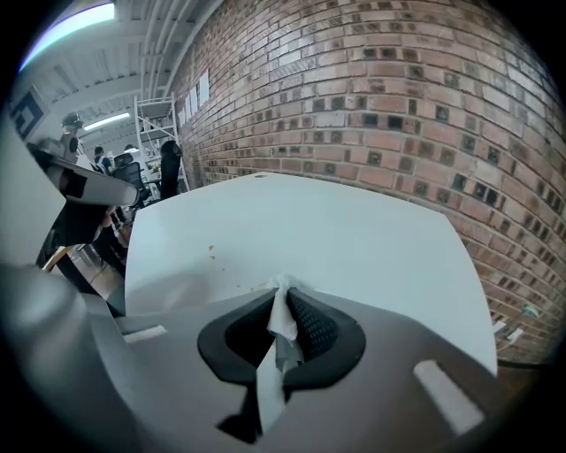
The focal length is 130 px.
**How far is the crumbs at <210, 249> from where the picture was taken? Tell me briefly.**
From the viewpoint of this photo, the crumbs at <210, 249> is 0.177 meters away.

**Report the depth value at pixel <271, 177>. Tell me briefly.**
Pixel <271, 177> sits 0.561 meters from the camera.

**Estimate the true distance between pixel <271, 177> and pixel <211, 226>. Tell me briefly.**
In the real scene, pixel <271, 177> and pixel <211, 226> are separated by 0.400 meters, point to point.

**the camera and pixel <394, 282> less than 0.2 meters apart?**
yes

